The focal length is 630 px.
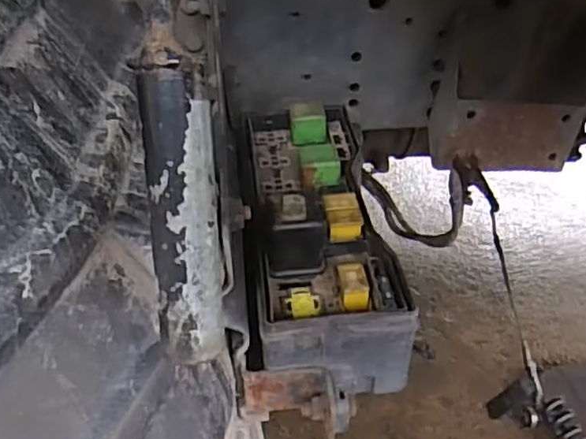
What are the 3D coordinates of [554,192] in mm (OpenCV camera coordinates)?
(725, -74, 1720)

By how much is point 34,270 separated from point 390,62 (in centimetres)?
46.9

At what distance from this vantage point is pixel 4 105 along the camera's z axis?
0.24 m

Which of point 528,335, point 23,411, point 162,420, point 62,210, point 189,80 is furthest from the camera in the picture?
point 528,335

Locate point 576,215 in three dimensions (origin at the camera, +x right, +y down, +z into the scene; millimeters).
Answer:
(759, -11, 1653)

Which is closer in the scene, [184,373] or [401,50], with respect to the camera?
[184,373]

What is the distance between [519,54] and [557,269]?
3.058 ft

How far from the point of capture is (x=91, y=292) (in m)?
0.26

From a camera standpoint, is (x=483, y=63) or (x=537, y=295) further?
(x=537, y=295)

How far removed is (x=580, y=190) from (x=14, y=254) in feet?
5.86

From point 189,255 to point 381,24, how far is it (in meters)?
0.46

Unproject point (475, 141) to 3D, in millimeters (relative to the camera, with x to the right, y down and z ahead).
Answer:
(186, -79, 631)

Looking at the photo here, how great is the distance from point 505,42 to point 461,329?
2.268 ft

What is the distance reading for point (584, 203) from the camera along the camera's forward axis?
1.71 meters

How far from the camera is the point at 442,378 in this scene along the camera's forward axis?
1.11m

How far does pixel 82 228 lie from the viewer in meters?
0.25

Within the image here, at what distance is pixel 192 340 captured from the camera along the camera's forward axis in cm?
20.5

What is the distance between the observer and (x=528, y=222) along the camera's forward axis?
1537mm

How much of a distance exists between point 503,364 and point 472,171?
62.5 cm

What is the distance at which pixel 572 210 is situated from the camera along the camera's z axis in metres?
1.68

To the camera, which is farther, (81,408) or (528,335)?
(528,335)

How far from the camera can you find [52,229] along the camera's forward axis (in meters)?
0.24

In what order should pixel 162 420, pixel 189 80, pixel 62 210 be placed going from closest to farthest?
pixel 189 80 < pixel 62 210 < pixel 162 420
